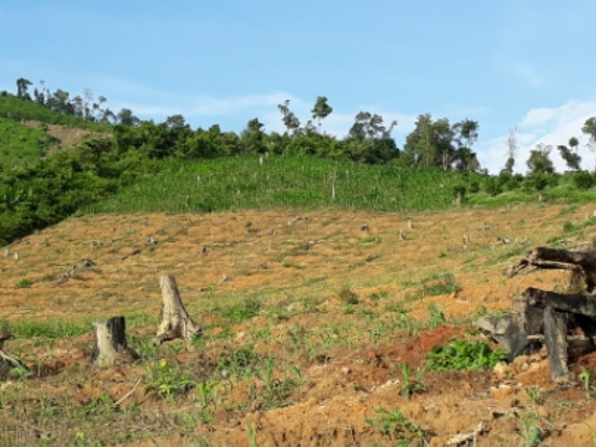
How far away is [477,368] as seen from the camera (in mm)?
6896

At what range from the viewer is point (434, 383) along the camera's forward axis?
654 cm

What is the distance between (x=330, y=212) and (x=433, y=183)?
932 centimetres

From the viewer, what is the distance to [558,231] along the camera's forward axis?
78.7ft

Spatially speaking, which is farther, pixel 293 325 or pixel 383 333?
pixel 293 325

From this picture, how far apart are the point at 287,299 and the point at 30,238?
68.7 ft

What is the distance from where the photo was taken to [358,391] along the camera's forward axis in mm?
6462

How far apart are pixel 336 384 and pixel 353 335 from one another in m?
3.00

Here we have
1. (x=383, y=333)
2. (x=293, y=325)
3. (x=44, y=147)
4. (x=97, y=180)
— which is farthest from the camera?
(x=44, y=147)

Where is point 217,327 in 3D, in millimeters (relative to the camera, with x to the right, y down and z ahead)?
(-1415, 1812, 13341)

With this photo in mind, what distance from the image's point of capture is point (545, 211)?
30.9m

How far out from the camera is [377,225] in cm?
3245

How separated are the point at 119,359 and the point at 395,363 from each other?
3.95 m

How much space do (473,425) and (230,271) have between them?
20.1m

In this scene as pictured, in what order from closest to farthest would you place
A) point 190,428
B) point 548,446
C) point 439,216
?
1. point 548,446
2. point 190,428
3. point 439,216

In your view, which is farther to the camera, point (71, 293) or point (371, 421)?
point (71, 293)

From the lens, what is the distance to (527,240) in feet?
74.0

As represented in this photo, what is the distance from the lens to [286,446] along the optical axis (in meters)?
5.41

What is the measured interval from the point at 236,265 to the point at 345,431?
20.8m

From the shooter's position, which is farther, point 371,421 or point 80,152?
point 80,152

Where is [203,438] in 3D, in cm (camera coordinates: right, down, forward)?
(-67, 153, 542)

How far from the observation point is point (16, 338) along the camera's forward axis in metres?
14.0

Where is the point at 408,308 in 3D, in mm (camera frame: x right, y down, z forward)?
(1808, 1395, 12864)
